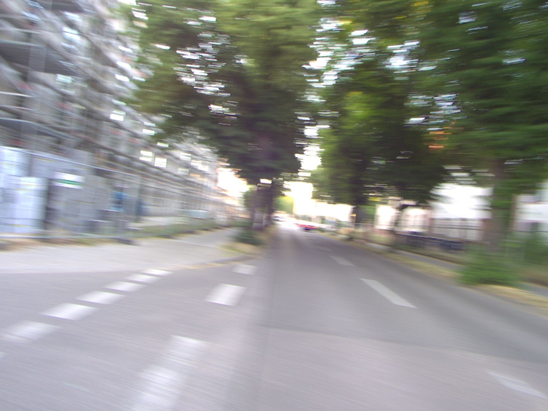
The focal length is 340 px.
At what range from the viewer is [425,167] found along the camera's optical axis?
769 inches

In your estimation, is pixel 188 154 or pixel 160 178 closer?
pixel 160 178

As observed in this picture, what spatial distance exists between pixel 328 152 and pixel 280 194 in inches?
890

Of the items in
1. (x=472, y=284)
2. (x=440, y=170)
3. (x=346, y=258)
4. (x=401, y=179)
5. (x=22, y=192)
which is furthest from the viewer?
(x=401, y=179)

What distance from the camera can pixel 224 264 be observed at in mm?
9479

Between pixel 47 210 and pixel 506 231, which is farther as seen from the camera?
pixel 47 210

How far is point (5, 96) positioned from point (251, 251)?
1464 cm

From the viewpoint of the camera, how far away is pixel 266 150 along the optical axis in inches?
629

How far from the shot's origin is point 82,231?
46.1 feet

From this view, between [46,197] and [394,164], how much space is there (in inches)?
708

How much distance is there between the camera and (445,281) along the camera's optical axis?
1229cm

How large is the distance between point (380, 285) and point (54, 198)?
11.6 m

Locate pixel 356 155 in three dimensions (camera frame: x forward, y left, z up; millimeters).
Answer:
(30504, -7340, 4282)

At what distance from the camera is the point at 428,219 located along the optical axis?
4563cm

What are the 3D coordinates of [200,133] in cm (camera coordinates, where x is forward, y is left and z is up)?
(1514, 329, 308)

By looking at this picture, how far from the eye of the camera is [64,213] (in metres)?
12.8

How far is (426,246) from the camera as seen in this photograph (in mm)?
25515

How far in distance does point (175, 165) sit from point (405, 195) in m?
30.5

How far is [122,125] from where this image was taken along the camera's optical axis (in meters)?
28.6

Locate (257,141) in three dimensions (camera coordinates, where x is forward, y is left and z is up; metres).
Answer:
(16.38, 0.83, 2.95)

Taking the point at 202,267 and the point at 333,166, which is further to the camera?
the point at 333,166

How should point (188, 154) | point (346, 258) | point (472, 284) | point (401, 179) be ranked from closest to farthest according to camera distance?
point (472, 284)
point (346, 258)
point (401, 179)
point (188, 154)

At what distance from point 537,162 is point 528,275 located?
5.68 m
